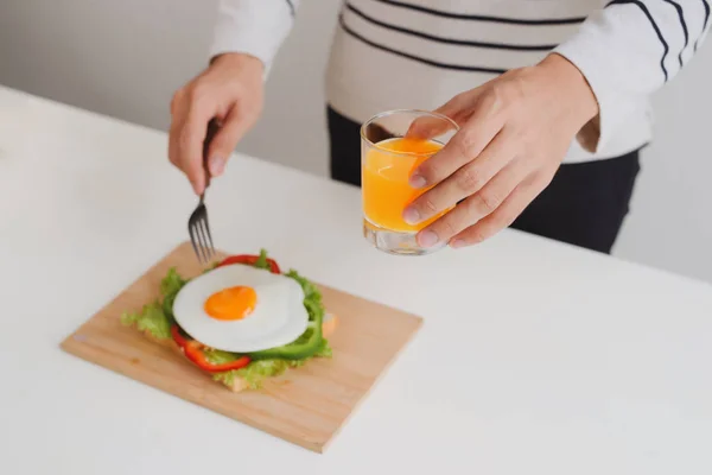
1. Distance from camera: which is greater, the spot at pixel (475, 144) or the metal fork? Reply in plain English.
Out of the spot at pixel (475, 144) and the metal fork, the one further from the camera is the metal fork.
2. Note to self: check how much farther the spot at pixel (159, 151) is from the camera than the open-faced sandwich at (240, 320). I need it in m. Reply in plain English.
The difference in camera distance, the spot at pixel (159, 151) minus the open-faced sandwich at (240, 320), is 0.277 m.
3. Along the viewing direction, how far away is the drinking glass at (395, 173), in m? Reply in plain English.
The distance between the camera and the drinking glass at (395, 173) comes out to 0.869 m.
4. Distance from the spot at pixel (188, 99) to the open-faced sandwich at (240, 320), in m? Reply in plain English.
The estimated distance from the spot at pixel (188, 99) to the open-faced sandwich at (240, 320) is 0.205 m.
